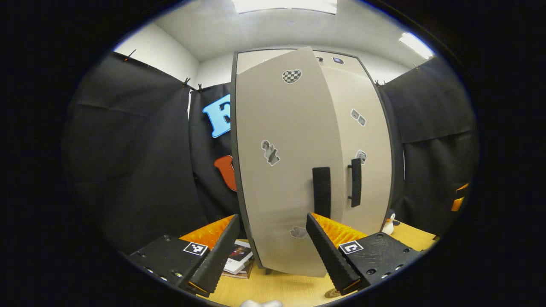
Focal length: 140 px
**The spot at [359, 104] or the spot at [190, 177]: which one is farther away from the camera? Reply in plain English.**
Depth comparison of the spot at [359, 104] and the spot at [190, 177]: the farther is the spot at [190, 177].

**Which one is more in the foreground, the spot at [188, 101] or the spot at [172, 203]? Reply in plain English.**
Out of the spot at [188, 101] and the spot at [172, 203], closest to the camera is the spot at [172, 203].

**Is the spot at [316, 127] nearer the camera than the spot at [247, 127] is? Yes or no?**
yes

